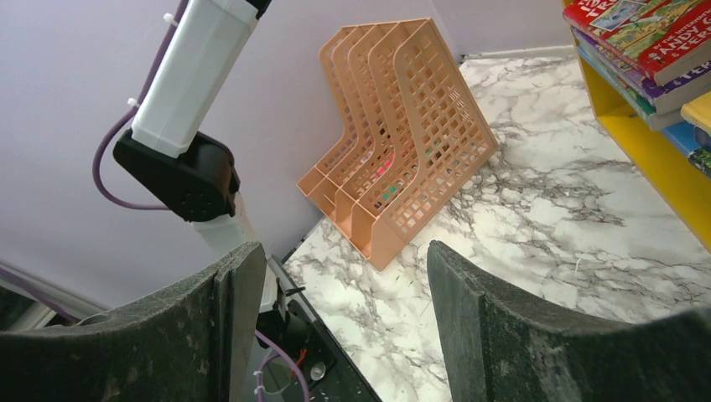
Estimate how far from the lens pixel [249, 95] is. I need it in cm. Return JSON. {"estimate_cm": 77.0}
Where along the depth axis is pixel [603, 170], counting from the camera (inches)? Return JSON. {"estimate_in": 20.4}
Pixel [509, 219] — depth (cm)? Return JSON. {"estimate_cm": 56.2}
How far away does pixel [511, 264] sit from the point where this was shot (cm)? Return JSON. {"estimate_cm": 51.3}
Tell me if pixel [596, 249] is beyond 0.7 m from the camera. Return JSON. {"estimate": false}
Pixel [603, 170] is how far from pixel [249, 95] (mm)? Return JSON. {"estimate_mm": 660}
